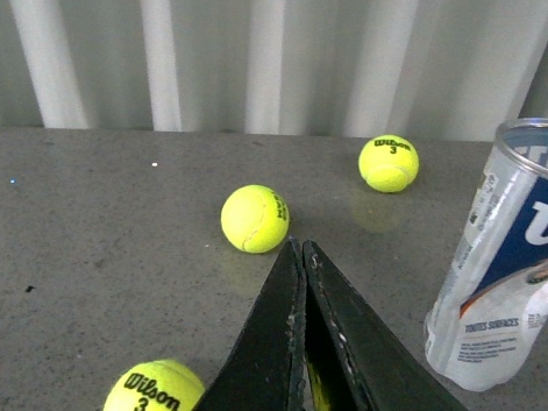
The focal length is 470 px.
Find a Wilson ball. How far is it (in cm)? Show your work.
Pixel: (254, 213)
Edge pixels: (231, 243), (278, 195)
Span in pixels = √((278 - 231)² + (243 - 195)²) = 67 px
Actual span ≈ 6.5 cm
Depth = focal length · actual span / span in pixels = 470 · 6.5 / 67 = 45.6 cm
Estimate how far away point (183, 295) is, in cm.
42.3
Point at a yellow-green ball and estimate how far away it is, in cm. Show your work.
Pixel: (388, 160)
Edge pixels: (358, 164), (418, 164)
Span in pixels = 418 - 358 = 60 px
Actual span ≈ 6.8 cm
Depth = focal length · actual span / span in pixels = 470 · 6.8 / 60 = 53.3 cm
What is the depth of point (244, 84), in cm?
63.8
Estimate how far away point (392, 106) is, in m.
0.647
